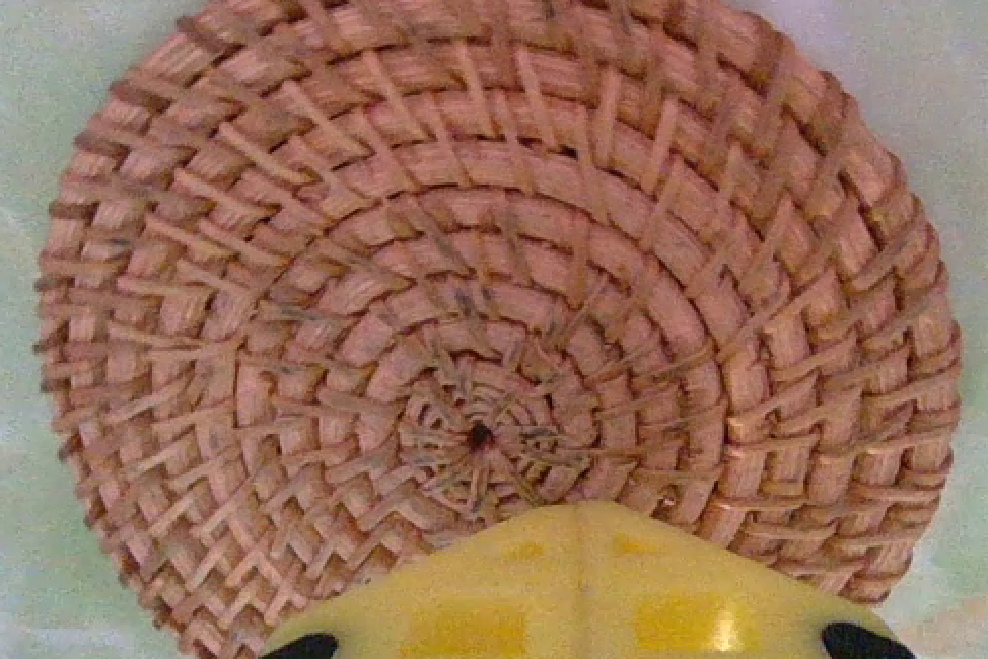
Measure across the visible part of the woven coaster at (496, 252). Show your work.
Real span ≈ 9.9 cm
Edge pixels: (39, 342), (933, 232)
Apparent span = √((933 - 39)² + (342 - 232)²) = 901 px
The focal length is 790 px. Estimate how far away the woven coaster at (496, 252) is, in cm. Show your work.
Distance from the camera = focal length · real span / apparent span = 790 · 9.9 / 901 = 8.7 cm
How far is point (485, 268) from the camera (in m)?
0.084
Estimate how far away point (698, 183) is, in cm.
7.9
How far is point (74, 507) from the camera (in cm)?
10.4
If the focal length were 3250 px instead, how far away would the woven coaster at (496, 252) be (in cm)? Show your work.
Distance from the camera = focal length · real span / apparent span = 3250 · 9.9 / 901 = 35.7 cm
